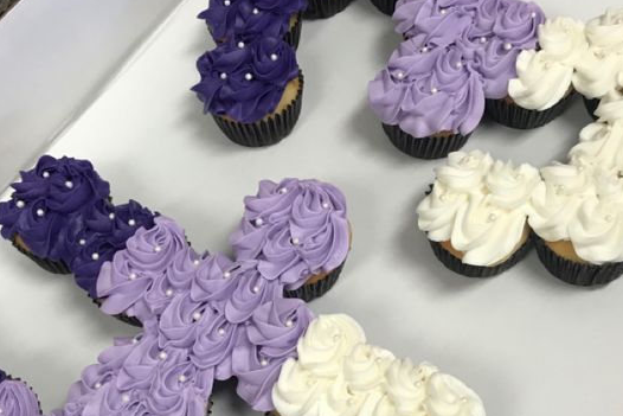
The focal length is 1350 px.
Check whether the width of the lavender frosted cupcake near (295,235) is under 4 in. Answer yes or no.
Yes.
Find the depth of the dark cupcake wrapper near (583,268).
I'd estimate 30.0 in.
